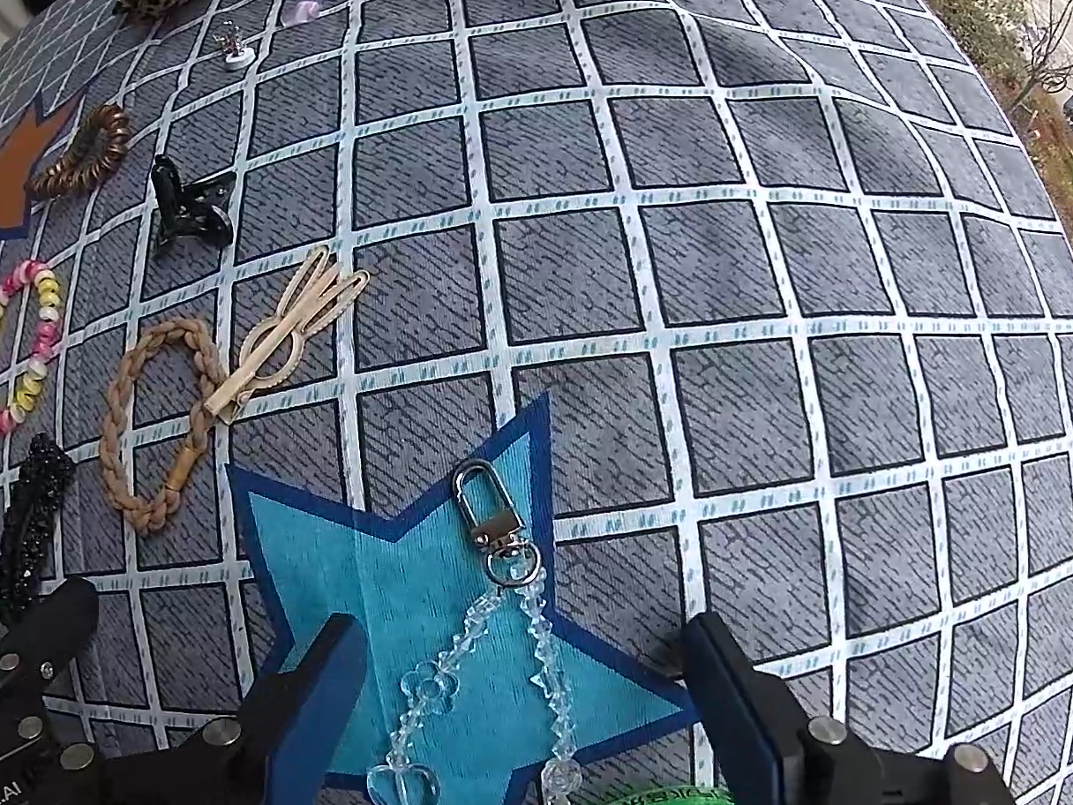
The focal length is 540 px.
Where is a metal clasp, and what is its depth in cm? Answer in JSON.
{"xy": [494, 536], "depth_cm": 12.6}
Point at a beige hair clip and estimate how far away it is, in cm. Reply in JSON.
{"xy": [313, 301], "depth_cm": 13.3}
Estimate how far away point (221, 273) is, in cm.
13.7
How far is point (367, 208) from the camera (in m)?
0.136
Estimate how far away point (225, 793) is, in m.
0.060
